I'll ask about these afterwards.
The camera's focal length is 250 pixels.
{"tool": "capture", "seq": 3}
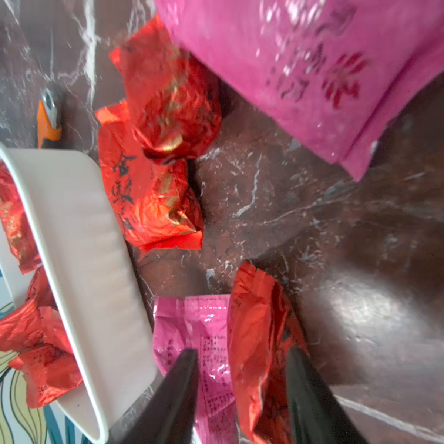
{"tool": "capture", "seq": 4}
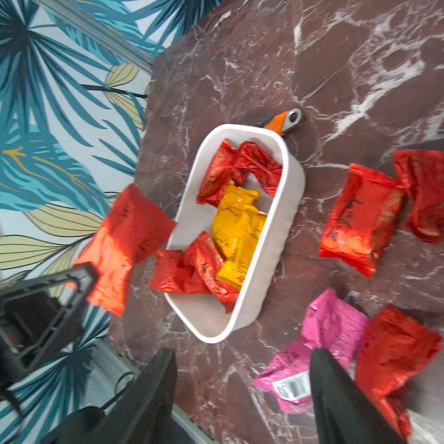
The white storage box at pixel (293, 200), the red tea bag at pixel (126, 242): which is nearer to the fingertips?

the red tea bag

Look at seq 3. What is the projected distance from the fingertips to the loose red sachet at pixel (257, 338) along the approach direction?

0.6 in

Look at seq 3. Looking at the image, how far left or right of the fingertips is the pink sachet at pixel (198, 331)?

1.1 in left

